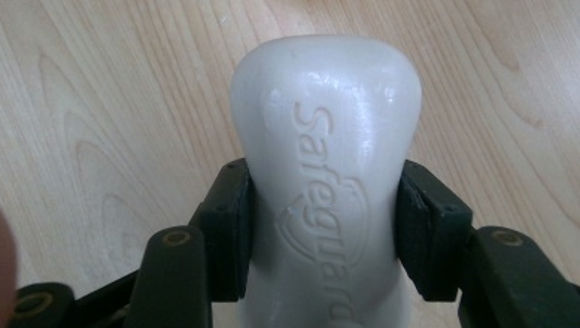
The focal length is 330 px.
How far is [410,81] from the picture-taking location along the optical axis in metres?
0.073

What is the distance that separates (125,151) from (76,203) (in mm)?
35

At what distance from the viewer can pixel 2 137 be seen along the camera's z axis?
0.159 m

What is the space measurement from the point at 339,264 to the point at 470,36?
6.40 inches

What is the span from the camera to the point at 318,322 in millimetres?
73

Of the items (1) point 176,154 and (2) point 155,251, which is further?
(1) point 176,154

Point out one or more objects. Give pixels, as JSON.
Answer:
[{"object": "soap bar", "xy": [325, 173]}]

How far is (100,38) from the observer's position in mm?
163

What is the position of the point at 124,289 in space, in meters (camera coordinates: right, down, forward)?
(-0.034, 0.026, 0.066)

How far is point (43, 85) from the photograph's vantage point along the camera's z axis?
6.33 inches

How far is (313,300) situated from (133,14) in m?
0.163

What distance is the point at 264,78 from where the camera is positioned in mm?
68

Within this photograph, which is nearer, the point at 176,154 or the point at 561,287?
the point at 561,287

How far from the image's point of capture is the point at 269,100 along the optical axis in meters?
0.067

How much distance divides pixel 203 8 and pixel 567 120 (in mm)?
206

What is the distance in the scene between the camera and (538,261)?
0.060m

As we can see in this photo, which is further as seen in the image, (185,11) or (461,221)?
(185,11)

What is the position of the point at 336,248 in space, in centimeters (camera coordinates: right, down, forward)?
(1.0, 1.8, 7.0)
